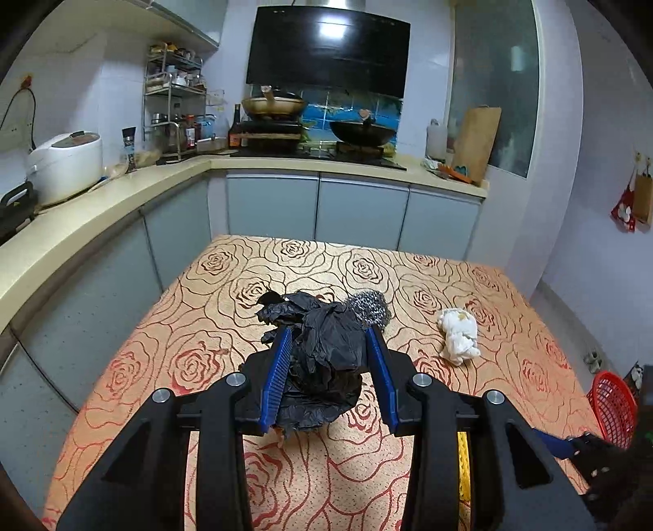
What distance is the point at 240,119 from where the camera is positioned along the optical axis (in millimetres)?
1150

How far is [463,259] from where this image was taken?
1.117 metres

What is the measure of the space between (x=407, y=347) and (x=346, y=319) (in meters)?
0.203

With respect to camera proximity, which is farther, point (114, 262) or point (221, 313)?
point (114, 262)

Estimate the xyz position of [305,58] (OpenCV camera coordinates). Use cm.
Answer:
(-10.6, -110.0, 95.4)

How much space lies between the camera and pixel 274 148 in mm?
1034

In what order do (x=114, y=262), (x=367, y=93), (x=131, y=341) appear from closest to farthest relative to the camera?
1. (x=131, y=341)
2. (x=114, y=262)
3. (x=367, y=93)

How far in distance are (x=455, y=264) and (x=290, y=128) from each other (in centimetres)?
82.2

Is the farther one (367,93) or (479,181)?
(367,93)

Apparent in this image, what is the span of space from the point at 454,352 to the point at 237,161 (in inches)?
35.79

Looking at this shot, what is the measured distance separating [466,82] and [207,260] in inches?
60.29

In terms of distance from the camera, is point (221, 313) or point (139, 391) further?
point (221, 313)

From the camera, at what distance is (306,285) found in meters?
0.380

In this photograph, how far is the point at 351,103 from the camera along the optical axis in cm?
119.2

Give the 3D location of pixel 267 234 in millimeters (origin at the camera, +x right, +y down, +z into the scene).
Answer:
(-241, -151, 998)

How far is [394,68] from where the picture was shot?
0.993 meters

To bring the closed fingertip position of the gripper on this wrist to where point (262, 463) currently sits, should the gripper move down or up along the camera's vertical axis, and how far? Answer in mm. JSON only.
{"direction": "down", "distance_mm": 122}

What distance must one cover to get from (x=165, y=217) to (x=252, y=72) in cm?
96.6

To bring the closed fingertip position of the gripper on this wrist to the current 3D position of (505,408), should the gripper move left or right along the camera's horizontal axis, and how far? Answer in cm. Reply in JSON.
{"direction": "right", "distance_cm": 5.6}

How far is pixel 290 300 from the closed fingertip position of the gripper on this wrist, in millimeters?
31

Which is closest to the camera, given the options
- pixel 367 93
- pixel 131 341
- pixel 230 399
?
pixel 230 399

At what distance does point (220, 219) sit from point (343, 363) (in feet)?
3.250

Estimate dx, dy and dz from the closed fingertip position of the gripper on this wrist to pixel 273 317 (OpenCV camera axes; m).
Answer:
(-0.030, -0.008, 0.012)

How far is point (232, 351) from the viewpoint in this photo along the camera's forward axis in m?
0.257

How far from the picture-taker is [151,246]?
0.529 m

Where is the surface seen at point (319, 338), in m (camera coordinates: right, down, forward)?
(-0.003, 0.031, 0.112)

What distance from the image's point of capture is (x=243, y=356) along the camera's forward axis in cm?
25.3
